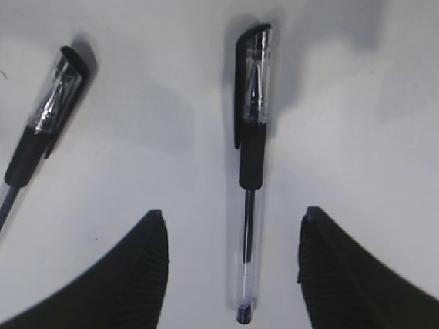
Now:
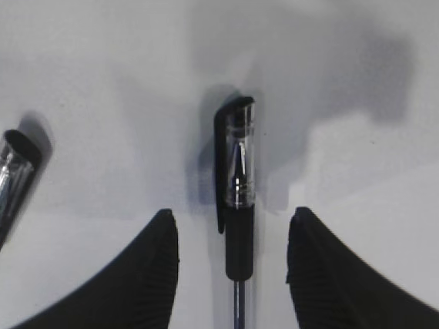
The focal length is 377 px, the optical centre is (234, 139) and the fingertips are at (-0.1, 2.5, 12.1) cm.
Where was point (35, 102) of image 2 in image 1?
[86, 23]
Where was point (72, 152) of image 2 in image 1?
[114, 70]
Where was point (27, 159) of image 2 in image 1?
[78, 72]
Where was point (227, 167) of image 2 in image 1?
[245, 87]
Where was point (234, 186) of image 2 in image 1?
[251, 104]
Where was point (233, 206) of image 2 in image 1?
[249, 123]
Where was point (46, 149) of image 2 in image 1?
[93, 67]
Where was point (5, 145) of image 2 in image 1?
[61, 56]
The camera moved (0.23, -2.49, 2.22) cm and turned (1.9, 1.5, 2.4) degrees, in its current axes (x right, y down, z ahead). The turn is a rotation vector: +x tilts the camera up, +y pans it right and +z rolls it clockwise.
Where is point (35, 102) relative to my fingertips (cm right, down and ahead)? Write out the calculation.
Match in image 1: (86, 23)
Lens distortion: small
With the camera's turn undone = (86, 23) rotated by (-1.9, -1.5, -2.4) degrees = (71, 42)
Parallax in y = 42 - 102 = -60 px
Pixels from centre = 42 - 139 = -97 px
Depth = (focal length · move down - pixels from centre · move ahead) / parallax = (377 · (-2.49) - (-97) · 2.22) / (-60) = (-938.73 - (-215.34)) / (-60) = -723.39 / (-60) = 12.1 cm
Right of the camera = (x - centre x) · depth / focal length = (35 - 234) · 12.1 / 377 = -6.4 cm
Down from the camera = (y - centre y) · depth / focal length = (102 - 139) · 12.1 / 377 = -1.2 cm
From the fingertips = (right, down, depth) - fingertips = (-6.4, -1.2, 12.1) - (-0.1, 2.5, 12.1) = (-6.3, -3.7, 0.0) cm
If I closed now, would that point be between the fingertips? no
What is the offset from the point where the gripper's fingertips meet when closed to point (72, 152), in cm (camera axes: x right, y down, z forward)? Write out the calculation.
Match in image 1: (114, 70)
Lens distortion: small
With the camera's turn undone = (114, 70) rotated by (-1.9, -1.5, -2.4) degrees = (101, 88)
Parallax in y = 88 - 152 = -64 px
Pixels from centre = 88 - 139 = -51 px
Depth = (focal length · move down - pixels from centre · move ahead) / parallax = (377 · (-2.49) - (-51) · 2.22) / (-64) = (-938.73 - (-113.22)) / (-64) = -825.51 / (-64) = 12.9 cm
Right of the camera = (x - centre x) · depth / focal length = (72 - 234) · 12.9 / 377 = -5.5 cm
Down from the camera = (y - centre y) · depth / focal length = (152 - 139) · 12.9 / 377 = 0.4 cm
From the fingertips = (right, down, depth) - fingertips = (-5.5, 0.4, 12.9) - (-0.1, 2.5, 12.1) = (-5.4, -2.1, 0.8) cm
If I closed now, would that point be between the fingertips? no
